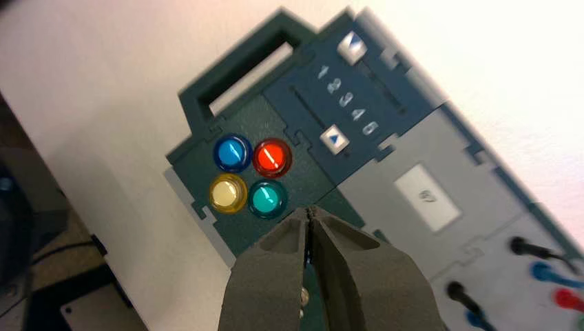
From the lens, the surface at (18, 106) is about 37.7 cm away.
The surface at (376, 297) sits 7.0 cm from the camera.
Measured in 3D, the distance from the surface at (376, 297) to the surface at (450, 72) is 27.6 cm.
